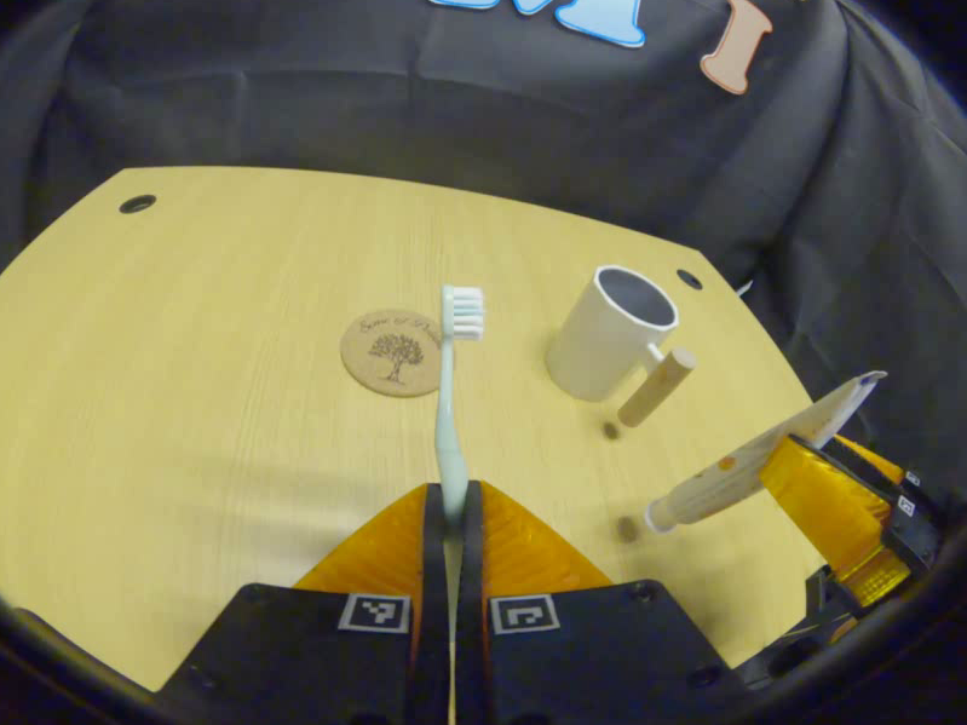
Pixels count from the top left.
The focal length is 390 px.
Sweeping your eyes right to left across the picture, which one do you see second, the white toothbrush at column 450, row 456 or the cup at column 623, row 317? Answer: the white toothbrush
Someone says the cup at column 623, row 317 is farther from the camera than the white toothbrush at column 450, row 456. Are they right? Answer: yes
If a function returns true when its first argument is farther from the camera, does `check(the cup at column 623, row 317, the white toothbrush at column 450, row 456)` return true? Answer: yes
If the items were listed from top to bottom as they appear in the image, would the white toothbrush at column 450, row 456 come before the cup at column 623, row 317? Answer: no
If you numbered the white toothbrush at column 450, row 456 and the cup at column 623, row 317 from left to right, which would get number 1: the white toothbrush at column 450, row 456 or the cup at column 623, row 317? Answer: the white toothbrush
